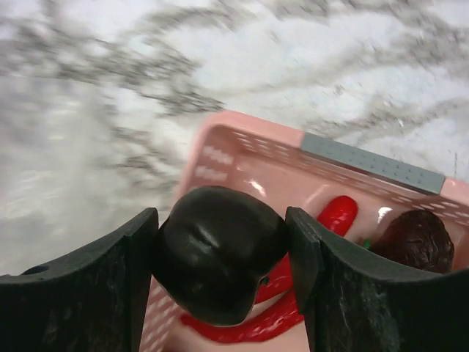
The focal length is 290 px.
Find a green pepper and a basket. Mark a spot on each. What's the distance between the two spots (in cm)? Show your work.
Green pepper: pixel (220, 241), depth ≈ 11.1 cm
Basket: pixel (287, 172), depth ≈ 25.1 cm
Difference in the image plane ≈ 5.8 cm
Depth difference = 25.1 - 11.1 = 14.0 cm
Total distance = √(difference in the image plane² + depth difference²) = √(5.8² + 14.0²) = 15.2 cm
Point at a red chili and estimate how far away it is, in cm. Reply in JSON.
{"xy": [281, 317], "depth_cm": 21.8}
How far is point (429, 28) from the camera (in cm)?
23.7
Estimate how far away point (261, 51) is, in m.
0.27
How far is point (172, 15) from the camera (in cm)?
29.4
